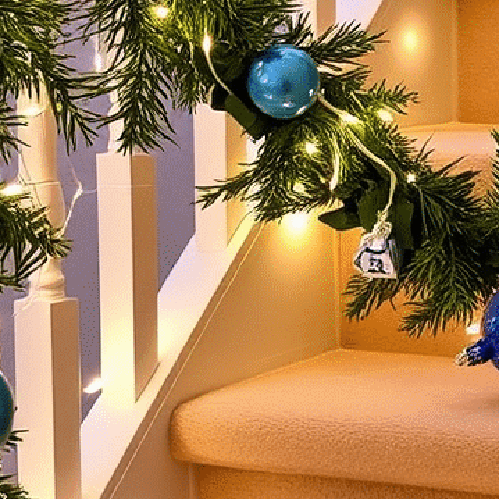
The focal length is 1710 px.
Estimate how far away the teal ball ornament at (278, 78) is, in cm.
131.1
